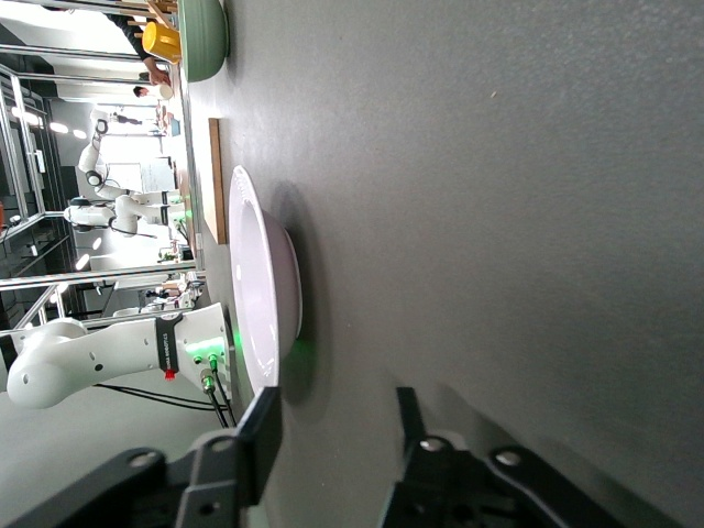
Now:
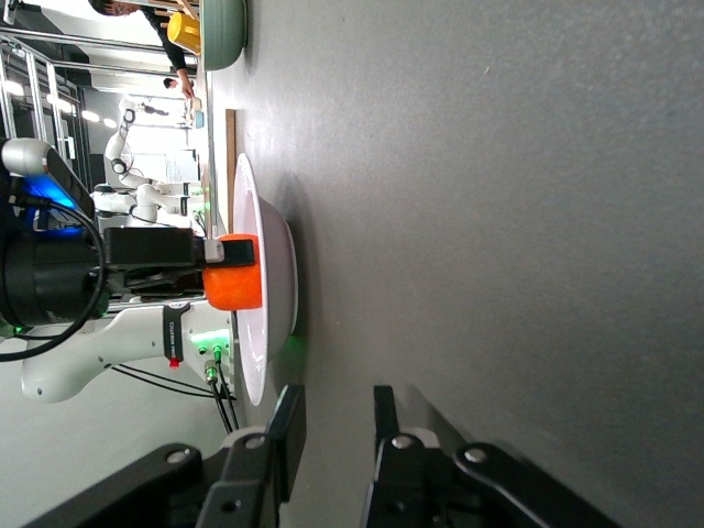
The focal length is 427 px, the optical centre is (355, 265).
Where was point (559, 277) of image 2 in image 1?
[571, 276]
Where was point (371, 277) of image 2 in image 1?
[383, 281]
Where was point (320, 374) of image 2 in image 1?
[331, 375]
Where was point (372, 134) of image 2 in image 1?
[377, 148]
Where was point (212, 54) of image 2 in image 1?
[196, 66]
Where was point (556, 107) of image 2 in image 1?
[560, 129]
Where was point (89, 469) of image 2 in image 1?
hidden
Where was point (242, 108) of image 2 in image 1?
[226, 117]
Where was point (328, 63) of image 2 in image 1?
[325, 78]
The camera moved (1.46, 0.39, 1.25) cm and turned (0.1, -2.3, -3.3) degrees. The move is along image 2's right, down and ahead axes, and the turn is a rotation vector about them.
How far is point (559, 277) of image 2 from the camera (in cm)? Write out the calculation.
Match in image 1: (571, 276)
Lens distortion: small
With the camera's turn undone = (571, 276) rotated by (-0.1, 2.3, 3.3) degrees = (592, 290)
Parallax in x = 592 - 559 = 33 px
Pixels from centre = 592 - 355 = 237 px
Depth = (focal length * move right - pixels from centre * move ahead) / parallax = (427 * 1.46 - 237 * 1.25) / 33 = (623.42 - 296.25) / 33 = 327.17 / 33 = 9.9 cm
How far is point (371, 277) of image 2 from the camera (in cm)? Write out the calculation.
Match in image 1: (383, 281)
Lens distortion: small
With the camera's turn undone = (383, 281) rotated by (-0.1, 2.3, 3.3) degrees = (399, 284)
Parallax in x = 399 - 371 = 28 px
Pixels from centre = 399 - 355 = 44 px
Depth = (focal length * move right - pixels from centre * move ahead) / parallax = (427 * 1.46 - 44 * 1.25) / 28 = (623.42 - 55) / 28 = 568.42 / 28 = 20.3 cm
